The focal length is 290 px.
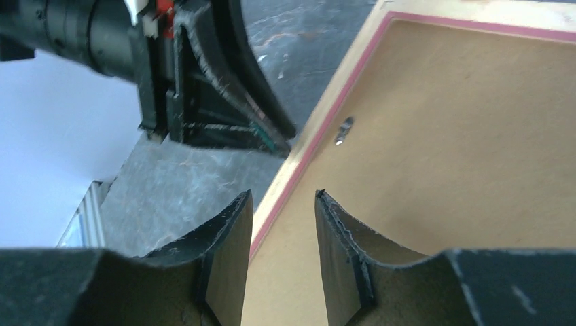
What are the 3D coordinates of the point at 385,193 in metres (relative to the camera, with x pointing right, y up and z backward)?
(0.066, -0.020, -0.196)

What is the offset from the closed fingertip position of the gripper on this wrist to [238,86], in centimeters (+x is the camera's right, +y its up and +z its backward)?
(-2.8, 6.5, -3.5)

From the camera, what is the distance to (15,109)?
45.9 cm

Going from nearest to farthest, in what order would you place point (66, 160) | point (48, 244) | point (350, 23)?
point (350, 23) → point (66, 160) → point (48, 244)

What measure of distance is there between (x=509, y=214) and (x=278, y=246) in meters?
0.158

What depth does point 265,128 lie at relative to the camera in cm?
20.4

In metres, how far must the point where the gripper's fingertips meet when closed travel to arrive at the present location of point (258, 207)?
0.109

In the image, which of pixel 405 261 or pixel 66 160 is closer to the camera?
pixel 405 261

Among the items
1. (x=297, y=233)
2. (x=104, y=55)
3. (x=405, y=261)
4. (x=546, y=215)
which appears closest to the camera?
(x=405, y=261)

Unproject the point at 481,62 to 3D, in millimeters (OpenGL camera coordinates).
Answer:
(120, 63, -179)

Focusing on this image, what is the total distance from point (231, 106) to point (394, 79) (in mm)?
118

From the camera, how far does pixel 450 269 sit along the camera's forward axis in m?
0.032

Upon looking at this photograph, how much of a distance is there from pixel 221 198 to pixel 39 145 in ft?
1.358

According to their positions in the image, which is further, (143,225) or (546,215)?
(143,225)

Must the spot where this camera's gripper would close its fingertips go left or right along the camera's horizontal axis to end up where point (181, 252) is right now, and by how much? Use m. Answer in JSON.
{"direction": "left", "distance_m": 0.024}

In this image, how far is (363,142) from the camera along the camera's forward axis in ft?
0.707

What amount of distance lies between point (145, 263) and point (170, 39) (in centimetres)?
14.0

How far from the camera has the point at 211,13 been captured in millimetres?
151

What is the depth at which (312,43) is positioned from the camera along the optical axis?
0.288 m

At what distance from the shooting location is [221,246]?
3.10 inches

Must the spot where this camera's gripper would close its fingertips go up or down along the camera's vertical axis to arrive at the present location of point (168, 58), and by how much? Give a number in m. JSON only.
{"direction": "up", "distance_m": 0.075}

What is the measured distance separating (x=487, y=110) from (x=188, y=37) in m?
0.173

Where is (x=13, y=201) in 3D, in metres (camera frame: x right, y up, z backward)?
(-0.502, -0.069, -0.536)

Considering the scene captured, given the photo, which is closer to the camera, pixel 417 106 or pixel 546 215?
pixel 546 215

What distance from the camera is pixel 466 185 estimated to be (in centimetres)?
16.7

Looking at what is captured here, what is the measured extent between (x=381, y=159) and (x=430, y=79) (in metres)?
0.062

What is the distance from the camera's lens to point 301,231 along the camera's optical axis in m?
0.233
